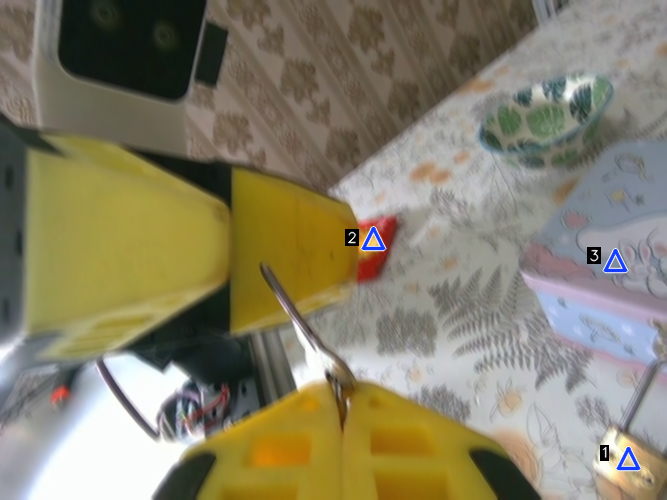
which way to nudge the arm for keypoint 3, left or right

Right.

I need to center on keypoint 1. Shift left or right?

Right.

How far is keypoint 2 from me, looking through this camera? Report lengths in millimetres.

474mm.

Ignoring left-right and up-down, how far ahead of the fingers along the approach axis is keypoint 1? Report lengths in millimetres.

68mm.

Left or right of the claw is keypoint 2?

Right.

